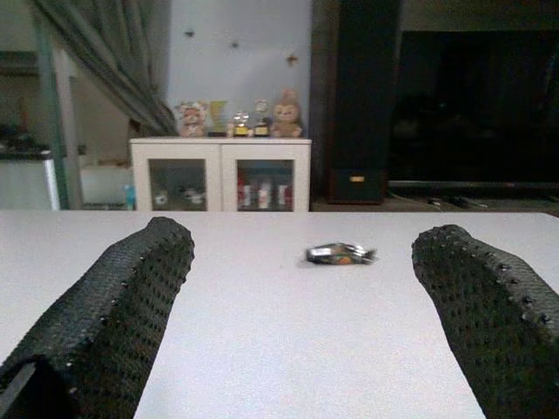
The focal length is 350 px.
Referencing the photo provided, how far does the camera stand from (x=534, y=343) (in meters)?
0.061

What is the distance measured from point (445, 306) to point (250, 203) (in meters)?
1.339

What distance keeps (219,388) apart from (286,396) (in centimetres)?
6.1

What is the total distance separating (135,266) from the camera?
7.2 centimetres

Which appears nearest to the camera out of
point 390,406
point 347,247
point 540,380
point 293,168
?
point 540,380

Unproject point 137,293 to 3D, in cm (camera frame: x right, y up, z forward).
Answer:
(-2.9, -1.8, 7.1)

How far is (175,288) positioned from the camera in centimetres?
9.4

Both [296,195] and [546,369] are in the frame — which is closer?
[546,369]

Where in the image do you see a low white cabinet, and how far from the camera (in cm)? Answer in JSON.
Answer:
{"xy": [220, 173], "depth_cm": 134.3}

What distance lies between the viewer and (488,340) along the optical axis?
2.89 inches

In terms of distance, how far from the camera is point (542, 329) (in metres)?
0.061

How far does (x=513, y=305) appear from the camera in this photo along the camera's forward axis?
0.066m

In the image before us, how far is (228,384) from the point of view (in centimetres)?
33.1

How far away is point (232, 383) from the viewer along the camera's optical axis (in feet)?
1.091

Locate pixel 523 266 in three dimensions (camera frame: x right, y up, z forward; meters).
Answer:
(0.051, -0.013, 0.074)

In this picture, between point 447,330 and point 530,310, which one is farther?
point 447,330

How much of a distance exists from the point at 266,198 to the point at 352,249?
82.3cm
